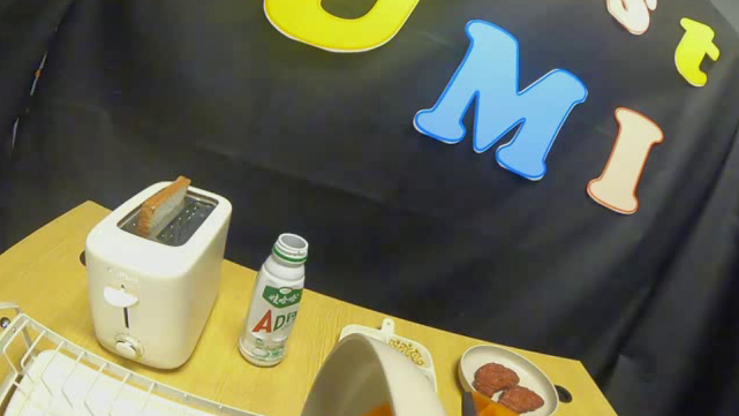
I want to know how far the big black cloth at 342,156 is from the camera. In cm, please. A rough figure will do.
73 cm
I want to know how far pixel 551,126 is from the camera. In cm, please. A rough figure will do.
77 cm
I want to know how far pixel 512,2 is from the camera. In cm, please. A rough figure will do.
69 cm
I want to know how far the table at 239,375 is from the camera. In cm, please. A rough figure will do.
40 cm
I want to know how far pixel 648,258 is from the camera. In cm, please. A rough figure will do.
87 cm
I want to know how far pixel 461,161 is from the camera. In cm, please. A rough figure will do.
77 cm
